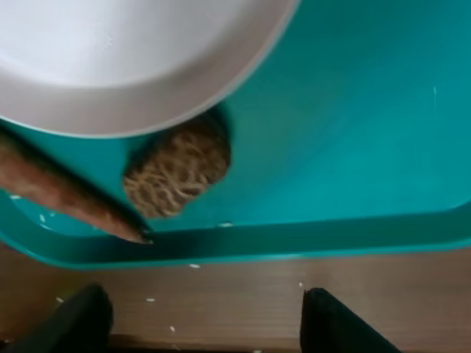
<question>Distance from the jaw tips to the white plate near [93, 33] along the approach axis? I need it in cm.</question>
<answer>10.7 centimetres</answer>
<question>Quick check: fingertips to the teal tray near [410, 113], along the approach axis, how far? I need it in cm.</question>
<answer>10.2 centimetres</answer>
<question>If I wanted my jaws lined up with the white plate near [93, 33], how far would I slide sideways? I need it in cm.</question>
<answer>4.7 centimetres to the left</answer>
